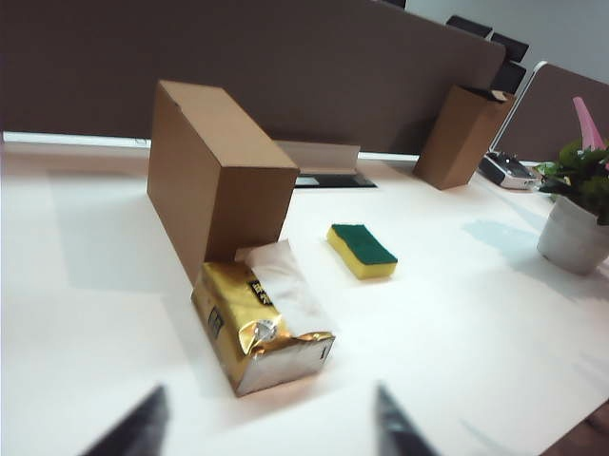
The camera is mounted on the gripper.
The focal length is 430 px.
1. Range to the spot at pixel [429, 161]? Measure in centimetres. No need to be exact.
The spot at pixel [429, 161] sits about 109 cm away.
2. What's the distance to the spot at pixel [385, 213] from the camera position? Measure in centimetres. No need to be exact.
It's roughly 87 cm from the lens.
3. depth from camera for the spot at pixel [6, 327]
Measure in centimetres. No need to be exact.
39 cm.
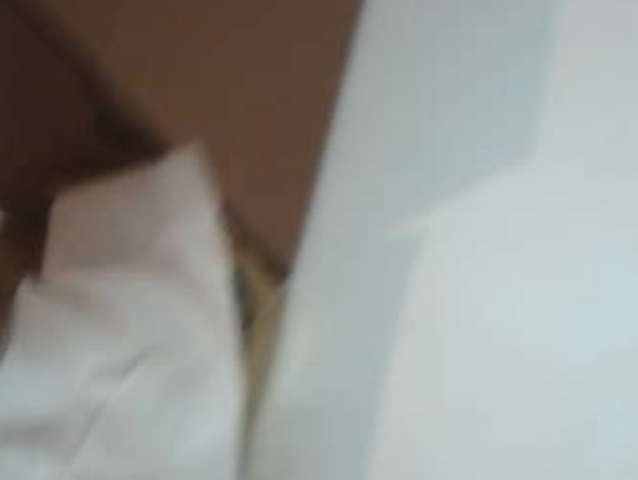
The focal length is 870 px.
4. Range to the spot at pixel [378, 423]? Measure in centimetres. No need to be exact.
The spot at pixel [378, 423] sits about 26 cm away.
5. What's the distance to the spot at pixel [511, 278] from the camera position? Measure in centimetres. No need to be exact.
It's roughly 27 cm from the lens.
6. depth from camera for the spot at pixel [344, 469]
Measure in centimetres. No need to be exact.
26 cm.
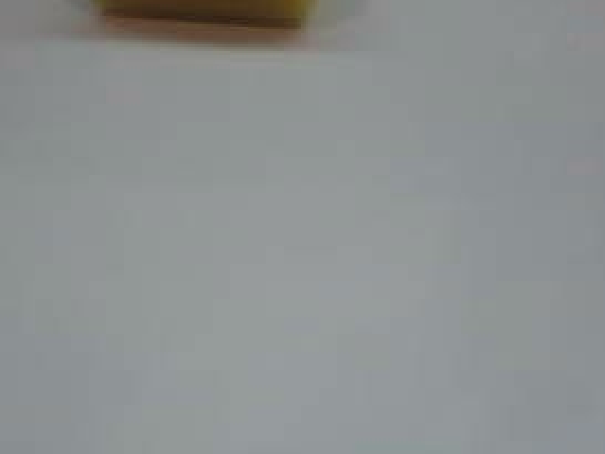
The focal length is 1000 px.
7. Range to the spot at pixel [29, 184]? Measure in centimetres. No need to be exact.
The spot at pixel [29, 184] sits about 27 cm away.
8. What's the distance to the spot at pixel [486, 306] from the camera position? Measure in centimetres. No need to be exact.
It's roughly 23 cm from the lens.
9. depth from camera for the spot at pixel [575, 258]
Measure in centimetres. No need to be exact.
24 cm.
